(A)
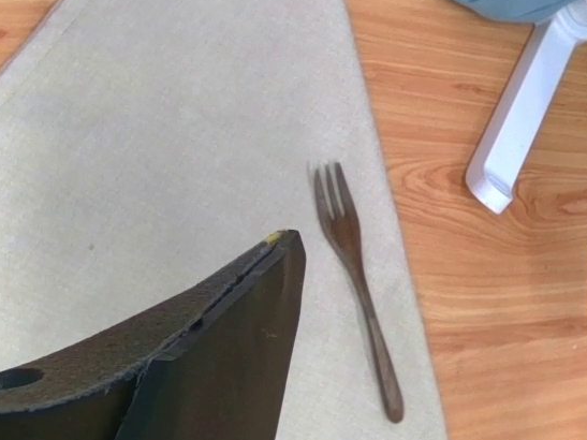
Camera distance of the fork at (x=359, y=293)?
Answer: Looks like 17.5 in.
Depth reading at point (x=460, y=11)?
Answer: It's 19.4 in away.
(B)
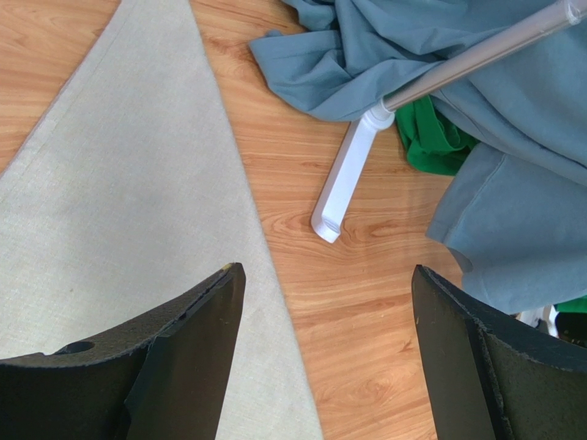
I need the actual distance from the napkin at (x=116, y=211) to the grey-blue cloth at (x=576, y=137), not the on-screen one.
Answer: It comes to 16.0 in.
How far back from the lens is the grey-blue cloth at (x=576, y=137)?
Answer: 12.6 in.
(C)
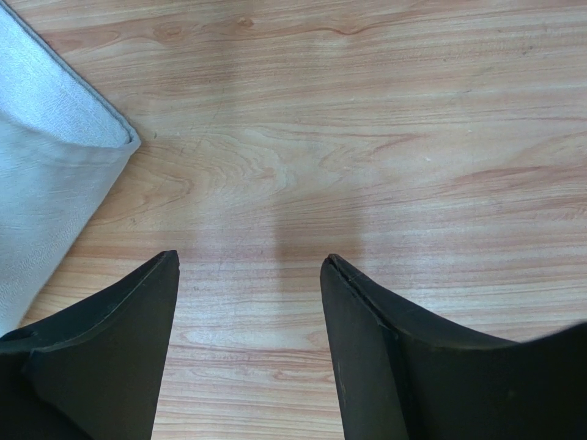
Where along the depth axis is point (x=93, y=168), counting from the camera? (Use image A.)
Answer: The camera is 15.7 in from point (x=93, y=168).
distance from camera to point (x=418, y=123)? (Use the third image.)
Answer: Close to 8.7 in.
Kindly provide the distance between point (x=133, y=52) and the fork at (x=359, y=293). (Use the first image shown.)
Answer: Approximately 7.6 in.
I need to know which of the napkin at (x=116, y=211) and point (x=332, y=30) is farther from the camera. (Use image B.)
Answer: Point (x=332, y=30) is further.
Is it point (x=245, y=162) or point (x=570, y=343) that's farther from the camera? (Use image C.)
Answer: Point (x=245, y=162), it's more distant.
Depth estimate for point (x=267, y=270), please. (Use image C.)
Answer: I'd estimate 9.0 in.
